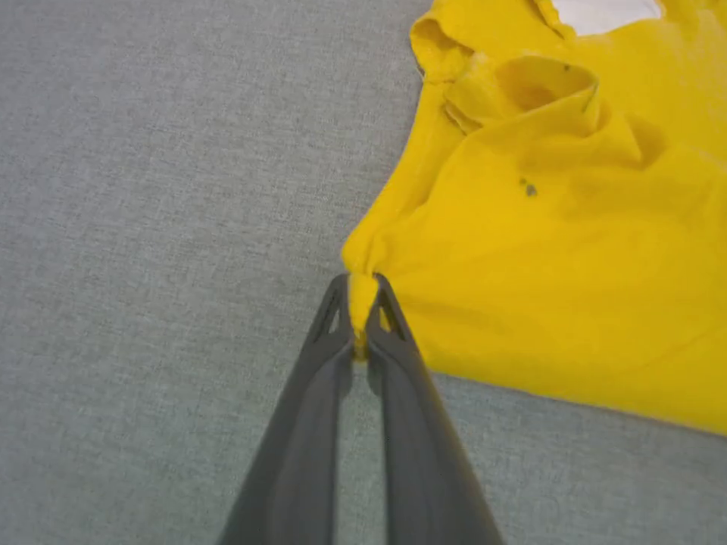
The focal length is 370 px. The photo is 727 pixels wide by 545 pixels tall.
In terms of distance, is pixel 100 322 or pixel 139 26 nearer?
pixel 100 322

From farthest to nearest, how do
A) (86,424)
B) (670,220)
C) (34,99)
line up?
(34,99), (670,220), (86,424)

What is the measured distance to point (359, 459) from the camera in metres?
0.130

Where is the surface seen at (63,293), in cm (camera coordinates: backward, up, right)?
(-14.0, -0.8, -12.0)

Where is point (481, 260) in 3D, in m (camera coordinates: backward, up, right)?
(-0.142, 0.005, 0.044)

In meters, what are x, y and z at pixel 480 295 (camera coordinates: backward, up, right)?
(-0.137, -0.008, 0.042)

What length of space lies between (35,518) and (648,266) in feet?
0.795

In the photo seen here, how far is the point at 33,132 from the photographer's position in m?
0.163

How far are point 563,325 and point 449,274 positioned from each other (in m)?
0.045

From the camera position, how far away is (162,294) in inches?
5.60

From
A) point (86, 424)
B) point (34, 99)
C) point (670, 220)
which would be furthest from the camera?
point (34, 99)

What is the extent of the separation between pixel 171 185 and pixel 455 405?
0.146 meters

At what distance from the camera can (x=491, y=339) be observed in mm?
135

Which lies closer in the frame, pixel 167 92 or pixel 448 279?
pixel 448 279

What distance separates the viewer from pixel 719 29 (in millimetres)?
180

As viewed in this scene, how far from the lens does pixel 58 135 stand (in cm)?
16.2

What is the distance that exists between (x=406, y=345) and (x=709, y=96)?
0.199 metres

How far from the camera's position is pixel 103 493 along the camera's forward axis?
12.5cm

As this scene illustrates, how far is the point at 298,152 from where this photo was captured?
0.531 feet

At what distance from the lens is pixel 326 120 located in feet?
0.549

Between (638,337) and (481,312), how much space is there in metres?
0.059

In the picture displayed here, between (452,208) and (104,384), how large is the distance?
148 millimetres
